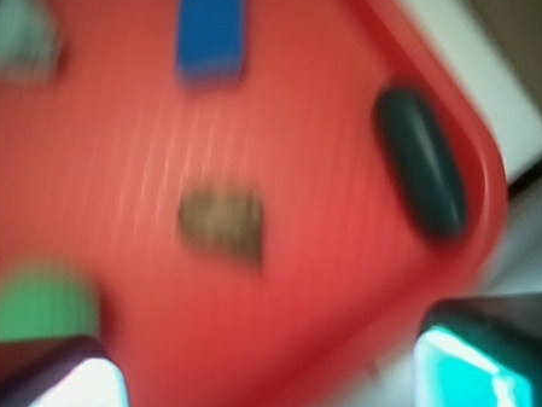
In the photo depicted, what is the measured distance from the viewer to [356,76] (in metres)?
0.184

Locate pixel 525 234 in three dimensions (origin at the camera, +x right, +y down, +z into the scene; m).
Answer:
(0.115, 0.014, 0.174)

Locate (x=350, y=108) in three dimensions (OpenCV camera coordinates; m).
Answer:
(0.036, -0.043, 0.182)

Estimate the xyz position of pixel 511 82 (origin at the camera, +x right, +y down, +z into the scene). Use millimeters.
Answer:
(117, -59, 189)

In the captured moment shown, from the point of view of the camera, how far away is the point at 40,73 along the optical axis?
0.578 ft

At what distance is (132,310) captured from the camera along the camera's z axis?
6.56 inches

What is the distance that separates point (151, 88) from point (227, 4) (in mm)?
51

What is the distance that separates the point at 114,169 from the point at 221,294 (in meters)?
0.071

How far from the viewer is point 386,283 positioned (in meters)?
0.173

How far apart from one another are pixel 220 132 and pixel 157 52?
4.7 centimetres

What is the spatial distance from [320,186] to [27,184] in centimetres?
12.8

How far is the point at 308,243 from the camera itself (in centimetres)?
17.4

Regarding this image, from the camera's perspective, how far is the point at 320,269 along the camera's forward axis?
0.173 metres

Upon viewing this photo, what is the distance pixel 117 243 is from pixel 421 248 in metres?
0.134

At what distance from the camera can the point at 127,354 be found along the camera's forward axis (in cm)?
16.4

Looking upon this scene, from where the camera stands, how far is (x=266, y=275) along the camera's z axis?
171mm

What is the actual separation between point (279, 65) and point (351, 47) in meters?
0.035

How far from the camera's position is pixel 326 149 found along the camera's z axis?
0.180m
